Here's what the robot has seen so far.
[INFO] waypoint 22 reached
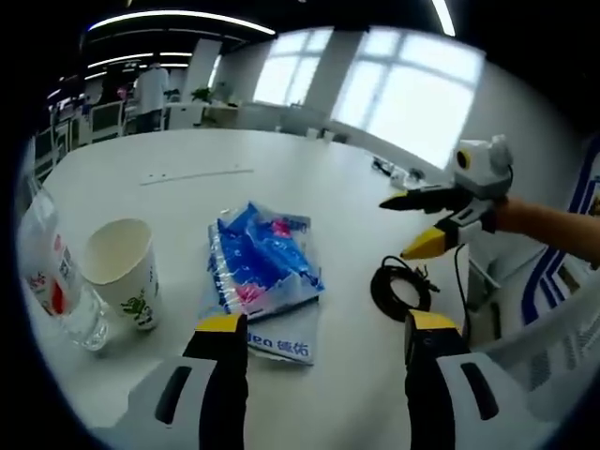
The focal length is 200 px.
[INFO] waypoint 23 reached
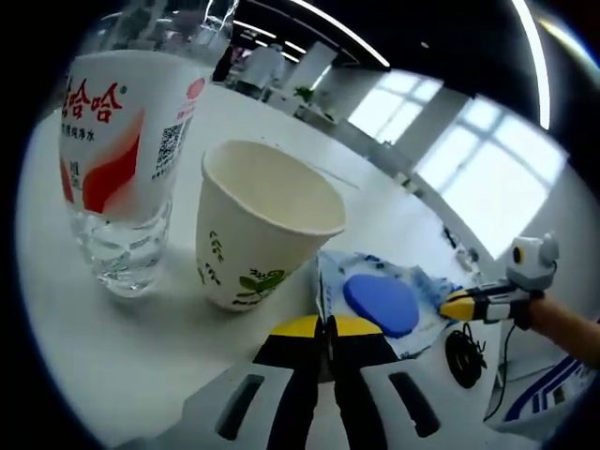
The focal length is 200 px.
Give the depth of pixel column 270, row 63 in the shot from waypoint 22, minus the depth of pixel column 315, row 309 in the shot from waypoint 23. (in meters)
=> 2.9 m
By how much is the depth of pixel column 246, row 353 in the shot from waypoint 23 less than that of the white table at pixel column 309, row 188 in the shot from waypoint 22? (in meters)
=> 0.4 m
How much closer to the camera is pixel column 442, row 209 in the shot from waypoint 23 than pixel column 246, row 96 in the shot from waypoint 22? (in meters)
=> 1.4 m
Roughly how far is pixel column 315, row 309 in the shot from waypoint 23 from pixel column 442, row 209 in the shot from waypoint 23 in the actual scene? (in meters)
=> 2.6 m
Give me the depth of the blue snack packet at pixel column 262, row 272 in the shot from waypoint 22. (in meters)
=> 0.2 m
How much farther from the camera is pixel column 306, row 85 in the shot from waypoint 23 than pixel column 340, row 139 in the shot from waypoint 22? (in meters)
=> 1.8 m
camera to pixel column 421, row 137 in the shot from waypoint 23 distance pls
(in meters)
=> 2.5 m
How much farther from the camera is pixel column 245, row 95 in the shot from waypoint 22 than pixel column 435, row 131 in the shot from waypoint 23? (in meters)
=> 1.2 m
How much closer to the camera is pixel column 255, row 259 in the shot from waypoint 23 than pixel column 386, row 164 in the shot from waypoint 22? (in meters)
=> 1.2 m
